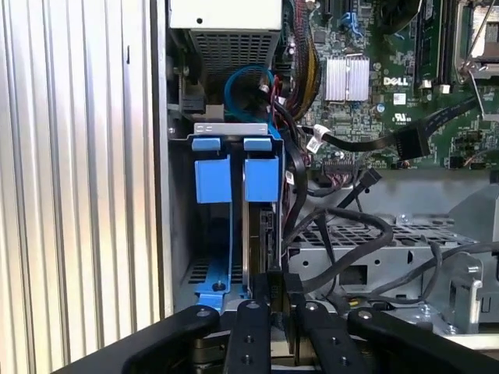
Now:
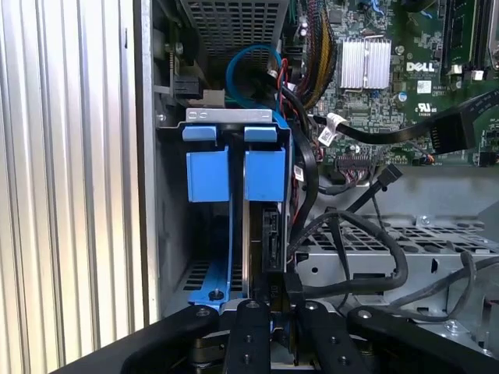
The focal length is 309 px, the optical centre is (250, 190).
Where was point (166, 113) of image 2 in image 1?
[174, 126]
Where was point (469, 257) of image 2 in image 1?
[437, 248]
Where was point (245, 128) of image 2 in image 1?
[245, 140]
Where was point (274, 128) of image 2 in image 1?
[269, 139]
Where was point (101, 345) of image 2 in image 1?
[105, 343]
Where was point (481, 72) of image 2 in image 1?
[448, 86]
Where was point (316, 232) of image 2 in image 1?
[306, 231]
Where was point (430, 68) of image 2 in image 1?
[404, 83]
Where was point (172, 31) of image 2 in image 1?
[180, 56]
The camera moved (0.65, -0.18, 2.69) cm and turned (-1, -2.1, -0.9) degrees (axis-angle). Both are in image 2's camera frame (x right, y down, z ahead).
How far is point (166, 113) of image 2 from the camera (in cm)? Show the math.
Match in image 1: (174, 126)
Lens distortion: small
With the camera's turn undone = (174, 126) rotated by (1, 2.1, 0.9) degrees = (187, 120)
Shift in x = 187 − 166 = 21 px
Pixels from centre = 187 − 250 = -63 px
Depth = (focal length × move right − pixels from centre × move ahead) ÷ shift = (309 × 0.65 − (-63) × 2.69) ÷ 21 = (200.85 − (-169.47)) ÷ 21 = 370.32 ÷ 21 = 17.6 cm
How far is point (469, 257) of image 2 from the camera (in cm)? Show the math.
Match in image 1: (437, 248)
Lens distortion: small
With the camera's turn undone = (437, 248) rotated by (1, 2.1, 0.9) degrees = (451, 247)
Shift in x = 451 − 469 = -18 px
Pixels from centre = 451 − 250 = 201 px
Depth = (focal length × move right − pixels from centre × move ahead) ÷ shift = (309 × 0.65 − 201 × 2.69) ÷ (-18) = (200.85 − 540.69) ÷ (-18) = -339.84 ÷ (-18) = 18.9 cm
